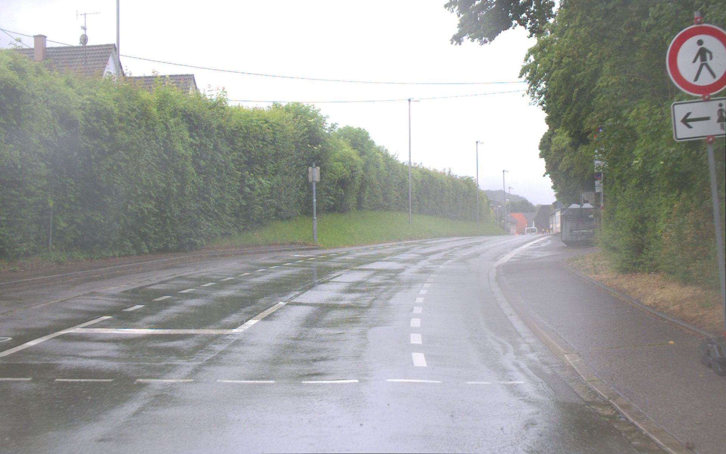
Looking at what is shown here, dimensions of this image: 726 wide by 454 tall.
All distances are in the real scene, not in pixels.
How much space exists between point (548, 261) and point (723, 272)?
570 cm

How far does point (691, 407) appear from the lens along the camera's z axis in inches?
412

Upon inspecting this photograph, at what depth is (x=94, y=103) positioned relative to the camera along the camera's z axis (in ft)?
101

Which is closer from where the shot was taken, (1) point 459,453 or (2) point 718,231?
(1) point 459,453

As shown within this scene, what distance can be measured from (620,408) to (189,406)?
3.35m

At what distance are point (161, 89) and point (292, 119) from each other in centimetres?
978

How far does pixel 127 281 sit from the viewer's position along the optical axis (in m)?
26.2

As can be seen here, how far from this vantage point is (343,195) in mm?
61140

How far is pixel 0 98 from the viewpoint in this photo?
1013 inches

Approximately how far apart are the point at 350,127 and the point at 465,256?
57.5 m

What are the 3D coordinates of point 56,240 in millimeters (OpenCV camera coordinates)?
(-6987, 398, 29783)

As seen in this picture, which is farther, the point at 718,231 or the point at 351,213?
the point at 351,213

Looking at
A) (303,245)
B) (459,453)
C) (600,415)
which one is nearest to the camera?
(459,453)

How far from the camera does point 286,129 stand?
48.4 m

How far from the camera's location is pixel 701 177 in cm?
1651

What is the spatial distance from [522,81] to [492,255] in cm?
151

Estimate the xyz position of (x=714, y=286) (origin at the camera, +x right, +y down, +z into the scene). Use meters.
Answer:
(4.62, 0.83, 16.90)

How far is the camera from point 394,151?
77.5m

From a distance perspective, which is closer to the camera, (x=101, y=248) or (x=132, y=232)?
(x=101, y=248)

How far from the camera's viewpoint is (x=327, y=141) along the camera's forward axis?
5581cm

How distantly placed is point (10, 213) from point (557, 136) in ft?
58.7

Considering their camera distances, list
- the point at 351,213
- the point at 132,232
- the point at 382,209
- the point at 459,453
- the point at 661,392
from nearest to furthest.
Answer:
1. the point at 459,453
2. the point at 661,392
3. the point at 132,232
4. the point at 351,213
5. the point at 382,209

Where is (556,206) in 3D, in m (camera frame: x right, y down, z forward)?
(1.67, -0.14, 11.05)
